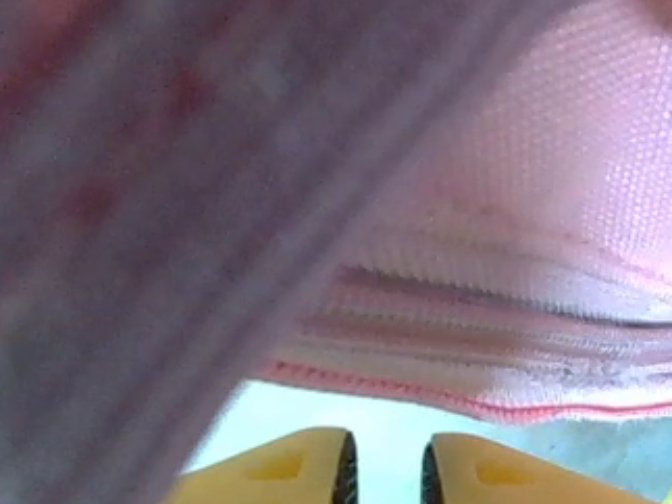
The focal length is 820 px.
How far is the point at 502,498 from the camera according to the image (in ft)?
0.25

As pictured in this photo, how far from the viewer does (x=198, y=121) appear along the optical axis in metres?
0.06

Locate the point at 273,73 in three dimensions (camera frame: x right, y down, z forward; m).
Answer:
(-0.005, -0.014, 0.063)

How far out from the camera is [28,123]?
0.204 feet

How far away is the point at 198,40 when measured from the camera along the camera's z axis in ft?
0.20

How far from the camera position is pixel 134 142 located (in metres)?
0.06

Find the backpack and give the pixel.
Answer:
(606, 186)

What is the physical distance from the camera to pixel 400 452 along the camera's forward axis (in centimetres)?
17.4

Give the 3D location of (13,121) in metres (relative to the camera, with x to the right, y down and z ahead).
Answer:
(-0.024, -0.010, 0.062)

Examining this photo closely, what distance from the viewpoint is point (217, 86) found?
6.3 cm

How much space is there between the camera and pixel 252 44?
62 mm
